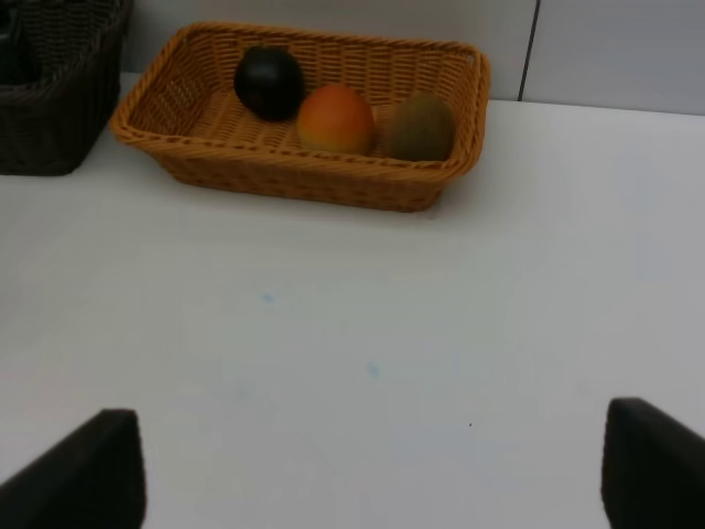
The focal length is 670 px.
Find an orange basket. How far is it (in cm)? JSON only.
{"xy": [310, 182], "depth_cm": 53.2}
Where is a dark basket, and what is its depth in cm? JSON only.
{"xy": [44, 122], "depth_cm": 54.0}
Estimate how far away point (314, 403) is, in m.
0.430
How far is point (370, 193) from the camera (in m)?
0.532
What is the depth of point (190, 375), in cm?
44.6
